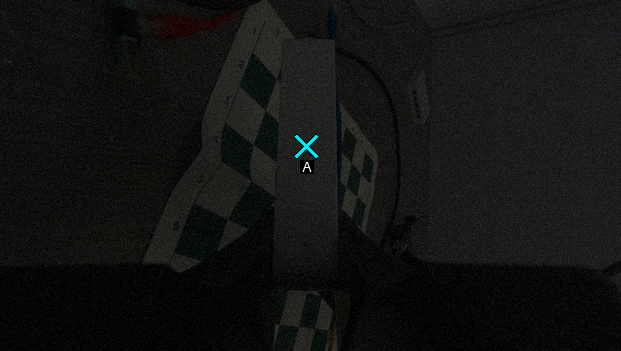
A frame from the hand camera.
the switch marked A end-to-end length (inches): 4.0
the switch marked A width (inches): 0.9
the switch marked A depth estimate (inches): 4.8
